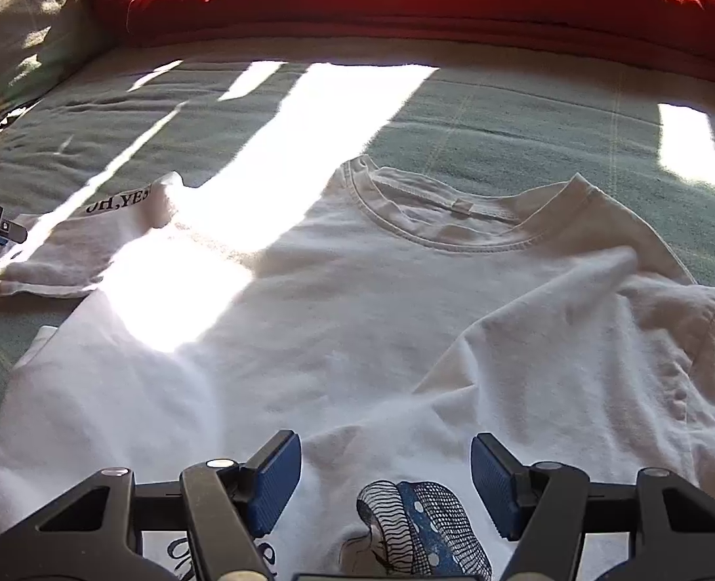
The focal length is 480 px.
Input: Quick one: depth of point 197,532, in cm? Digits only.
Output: 6.8
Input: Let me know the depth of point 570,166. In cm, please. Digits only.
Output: 38.8
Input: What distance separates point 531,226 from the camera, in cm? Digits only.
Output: 32.4
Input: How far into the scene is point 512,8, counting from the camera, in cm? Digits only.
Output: 57.7
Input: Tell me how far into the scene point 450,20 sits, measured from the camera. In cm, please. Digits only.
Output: 62.3
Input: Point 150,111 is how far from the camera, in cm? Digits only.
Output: 62.1
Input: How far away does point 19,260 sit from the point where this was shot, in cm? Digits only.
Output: 42.5
